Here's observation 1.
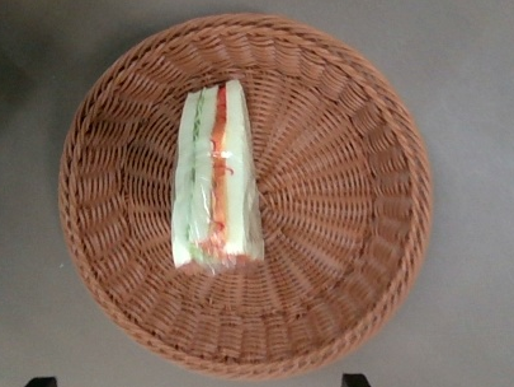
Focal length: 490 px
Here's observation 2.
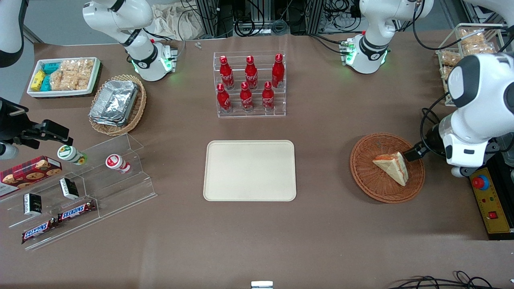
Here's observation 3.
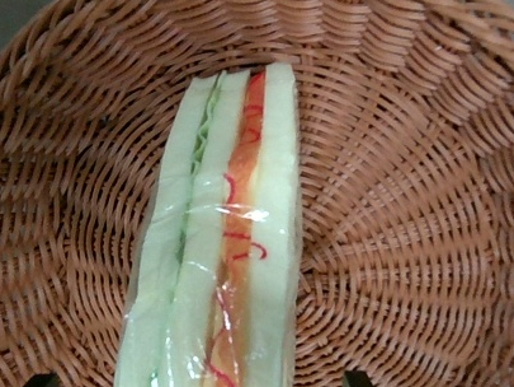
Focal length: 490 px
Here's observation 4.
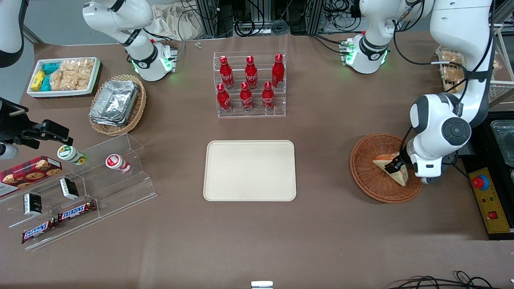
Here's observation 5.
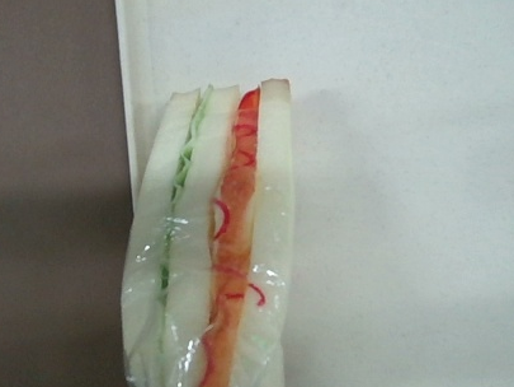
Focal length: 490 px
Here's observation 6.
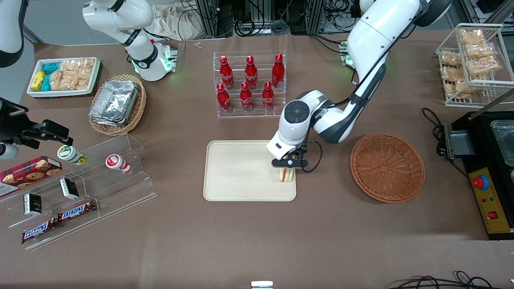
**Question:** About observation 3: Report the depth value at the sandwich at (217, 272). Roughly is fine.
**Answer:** Approximately 148 mm.

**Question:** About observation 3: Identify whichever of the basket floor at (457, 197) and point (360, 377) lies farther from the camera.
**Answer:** The basket floor at (457, 197), by depth.

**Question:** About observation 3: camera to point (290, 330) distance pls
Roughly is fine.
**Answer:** Looks like 155 mm.

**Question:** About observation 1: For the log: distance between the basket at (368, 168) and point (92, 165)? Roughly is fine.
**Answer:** It's about 229 mm.

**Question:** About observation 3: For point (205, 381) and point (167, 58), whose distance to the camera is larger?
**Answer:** Point (167, 58) lies farther out.

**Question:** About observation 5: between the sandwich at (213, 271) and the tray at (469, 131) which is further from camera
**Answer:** The tray, I'd say.

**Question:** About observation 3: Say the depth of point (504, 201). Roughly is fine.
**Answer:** The camera is 215 mm from point (504, 201).

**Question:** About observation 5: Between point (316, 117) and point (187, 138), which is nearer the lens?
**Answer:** The closer one is point (187, 138).

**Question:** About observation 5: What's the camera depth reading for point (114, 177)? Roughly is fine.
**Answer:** Somewhere near 219 mm.

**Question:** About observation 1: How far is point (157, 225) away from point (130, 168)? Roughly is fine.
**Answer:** That's roughly 55 mm.

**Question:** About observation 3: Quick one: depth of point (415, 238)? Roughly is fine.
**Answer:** Estimated at 228 mm.

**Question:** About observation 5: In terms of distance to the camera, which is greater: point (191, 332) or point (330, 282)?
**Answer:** Probably point (330, 282).

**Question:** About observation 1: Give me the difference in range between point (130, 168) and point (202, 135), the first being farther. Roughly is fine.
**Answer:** It's 67 mm farther away.

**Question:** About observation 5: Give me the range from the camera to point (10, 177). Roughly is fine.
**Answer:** Maybe 219 mm.

